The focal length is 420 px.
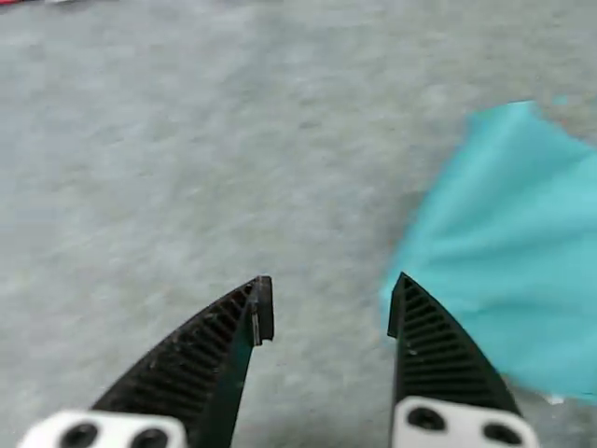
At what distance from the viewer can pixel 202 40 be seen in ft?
0.81

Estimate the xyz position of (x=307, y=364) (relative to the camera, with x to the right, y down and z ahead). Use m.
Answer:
(0.011, 0.087, 0.257)

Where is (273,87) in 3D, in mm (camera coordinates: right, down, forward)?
(-9, -79, 249)

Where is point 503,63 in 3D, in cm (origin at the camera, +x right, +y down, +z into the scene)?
(12.5, -9.2, 24.7)

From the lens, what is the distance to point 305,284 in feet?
0.83

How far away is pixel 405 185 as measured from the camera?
251 mm

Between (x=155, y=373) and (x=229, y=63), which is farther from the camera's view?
(x=229, y=63)

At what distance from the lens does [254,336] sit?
12.2 centimetres

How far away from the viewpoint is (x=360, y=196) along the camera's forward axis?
25.1 centimetres

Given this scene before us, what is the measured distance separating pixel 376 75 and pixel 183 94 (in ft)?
0.37

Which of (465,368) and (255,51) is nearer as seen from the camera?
(465,368)

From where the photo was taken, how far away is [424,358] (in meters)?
0.09

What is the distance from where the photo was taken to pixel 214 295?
25.3cm

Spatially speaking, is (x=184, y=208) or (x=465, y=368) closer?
(x=465, y=368)

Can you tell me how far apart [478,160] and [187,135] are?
0.17 metres

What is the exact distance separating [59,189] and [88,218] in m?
0.02

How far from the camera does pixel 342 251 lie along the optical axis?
0.831 feet

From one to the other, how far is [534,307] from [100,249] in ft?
0.83

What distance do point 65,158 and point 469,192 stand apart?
23.4 cm

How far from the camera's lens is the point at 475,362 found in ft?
0.30

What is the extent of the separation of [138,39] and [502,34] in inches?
8.30
